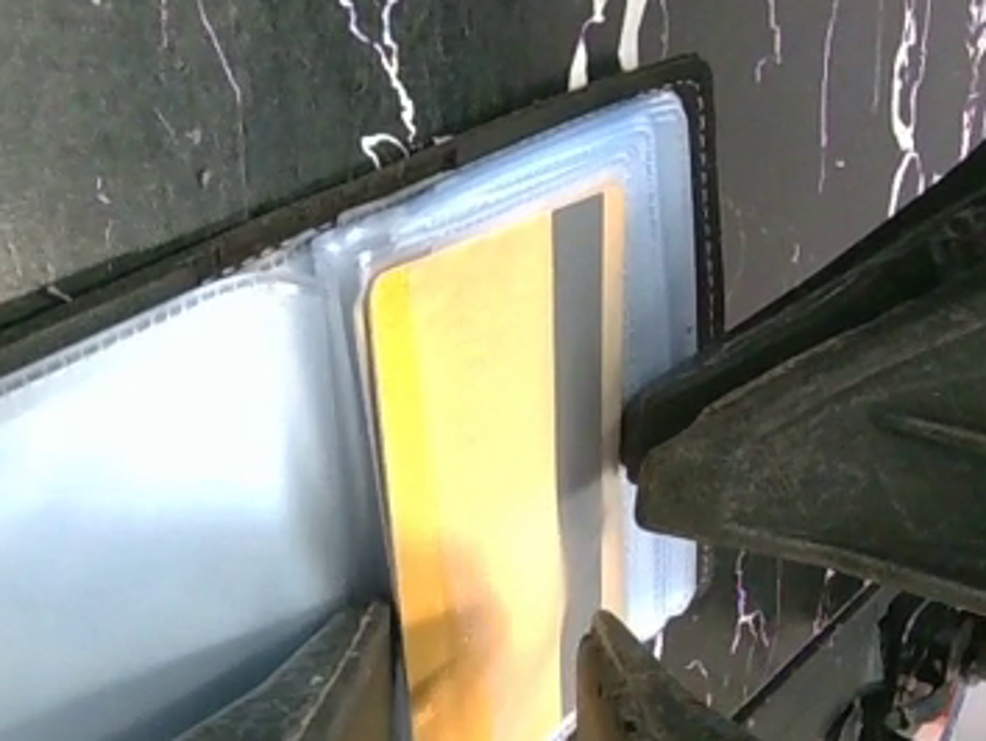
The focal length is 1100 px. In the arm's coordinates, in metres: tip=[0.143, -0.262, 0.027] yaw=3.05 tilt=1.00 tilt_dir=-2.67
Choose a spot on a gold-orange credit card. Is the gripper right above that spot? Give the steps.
Gold-orange credit card: at (497, 330)
Going straight down, the gripper lands at: (455, 627)
Gap right in the picture ≈ 0.009 m
Gap up in the picture ≈ 0.040 m
Picture right, in the arm's axes = (cos(yaw), sin(yaw)) = (cos(3.05), sin(3.05)) = (-0.996, 0.091)
Picture up, in the arm's axes = (-sin(yaw), cos(yaw)) = (-0.091, -0.996)
Move = gap right × picture right + gap up × picture up = 0.009 × (-0.996, 0.091) + 0.040 × (-0.091, -0.996) = (-0.013, -0.039) m
Goal = tip + move = (0.143, -0.262) + (-0.013, -0.039) = (0.130, -0.301) m
Distance to move = √((-0.013)² + (-0.039)²) = 0.041 m
Lined up (within 0.02 m)? 0.041 ≥ 0.02, so no
